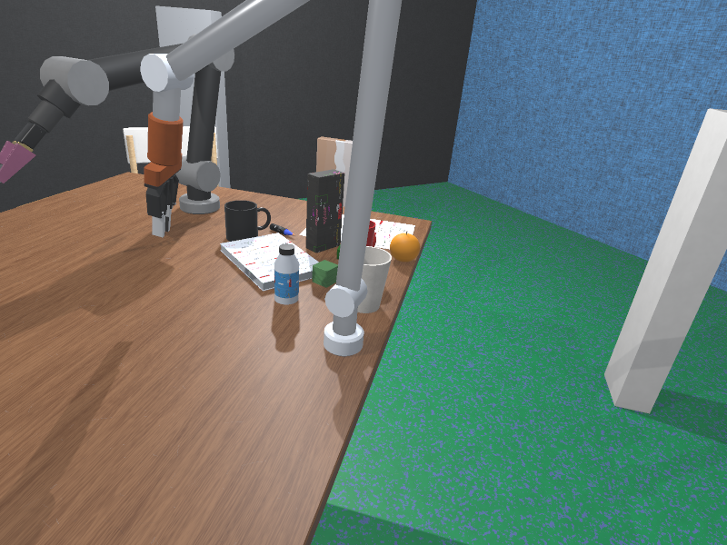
Euclidean the spot at pixel (409, 486)–the bottle located at (286, 275):
0.97 m
the cube located at (324, 273) distance from viewpoint:
1.00 m
farther of the bottle located at (286, 275) and the spot at pixel (437, 376):
the spot at pixel (437, 376)
